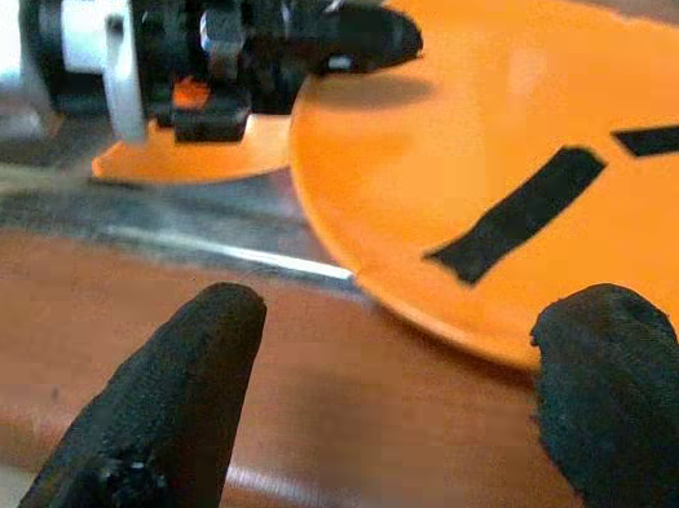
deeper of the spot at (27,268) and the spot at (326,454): the spot at (27,268)
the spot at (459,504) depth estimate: 11.2 centimeters
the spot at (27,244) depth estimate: 18.1 centimeters
